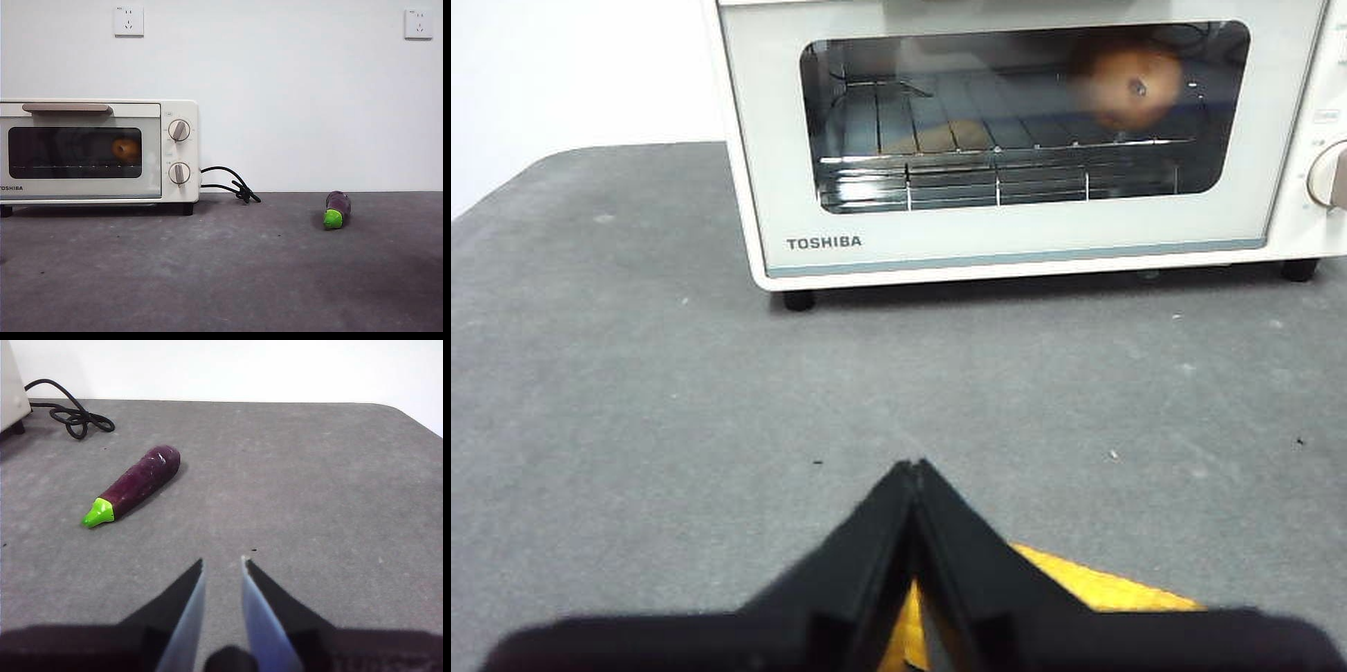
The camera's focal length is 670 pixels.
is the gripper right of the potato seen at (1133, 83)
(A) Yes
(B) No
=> B
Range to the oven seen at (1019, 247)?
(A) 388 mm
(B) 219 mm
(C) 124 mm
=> A
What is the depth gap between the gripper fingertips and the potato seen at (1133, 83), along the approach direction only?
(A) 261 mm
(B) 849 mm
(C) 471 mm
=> A
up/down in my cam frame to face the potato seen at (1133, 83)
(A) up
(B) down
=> A
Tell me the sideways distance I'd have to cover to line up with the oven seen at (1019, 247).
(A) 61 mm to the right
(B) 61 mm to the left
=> A
